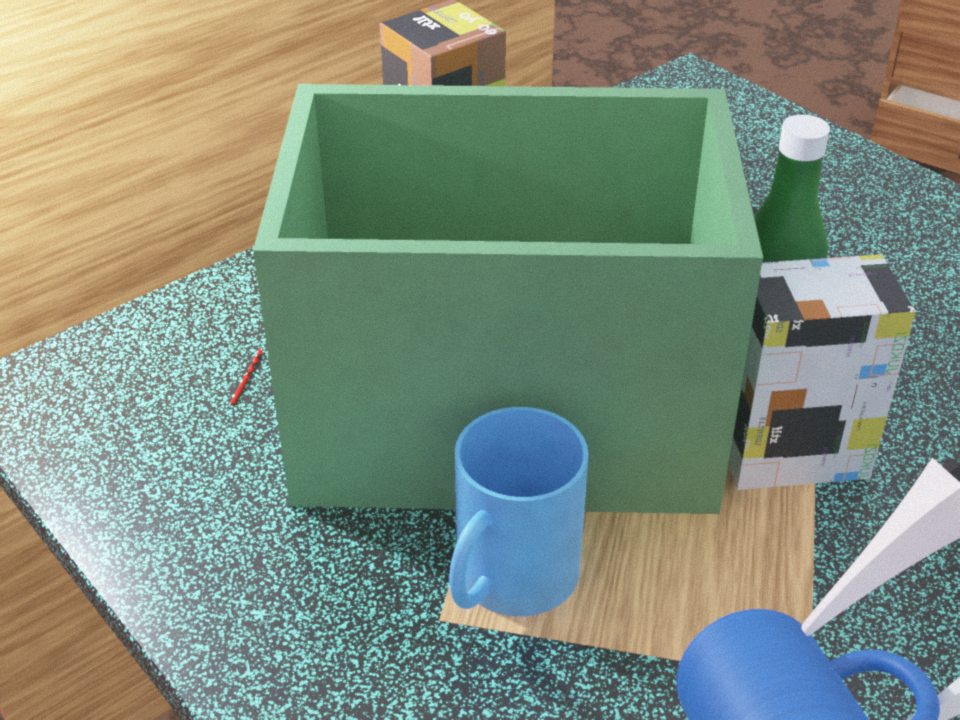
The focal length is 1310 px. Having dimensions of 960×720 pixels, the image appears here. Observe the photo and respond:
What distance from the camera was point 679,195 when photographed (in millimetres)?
965

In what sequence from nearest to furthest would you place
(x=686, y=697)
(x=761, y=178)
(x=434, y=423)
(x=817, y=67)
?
(x=686, y=697) < (x=434, y=423) < (x=761, y=178) < (x=817, y=67)

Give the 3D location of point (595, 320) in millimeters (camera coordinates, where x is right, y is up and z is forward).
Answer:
(71, 24, 804)

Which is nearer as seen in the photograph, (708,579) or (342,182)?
(708,579)

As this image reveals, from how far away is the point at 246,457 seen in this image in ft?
3.142

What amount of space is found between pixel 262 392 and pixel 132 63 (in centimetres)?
42.3

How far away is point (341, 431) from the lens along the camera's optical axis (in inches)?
34.32

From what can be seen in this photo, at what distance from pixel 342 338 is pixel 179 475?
204mm

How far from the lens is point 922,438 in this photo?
970mm

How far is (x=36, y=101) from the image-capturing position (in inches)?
47.50

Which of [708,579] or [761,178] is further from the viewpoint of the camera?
[761,178]

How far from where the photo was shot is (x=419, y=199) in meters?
0.974

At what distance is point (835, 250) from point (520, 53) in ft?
1.916

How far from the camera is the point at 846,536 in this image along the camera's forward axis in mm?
898

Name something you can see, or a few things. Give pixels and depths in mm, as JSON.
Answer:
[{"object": "box", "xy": [819, 371], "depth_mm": 863}]

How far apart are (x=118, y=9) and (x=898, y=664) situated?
923mm

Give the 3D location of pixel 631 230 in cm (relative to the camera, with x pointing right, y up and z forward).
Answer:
(11.4, 9.7, 98.7)

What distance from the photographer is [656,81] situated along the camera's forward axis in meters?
1.379
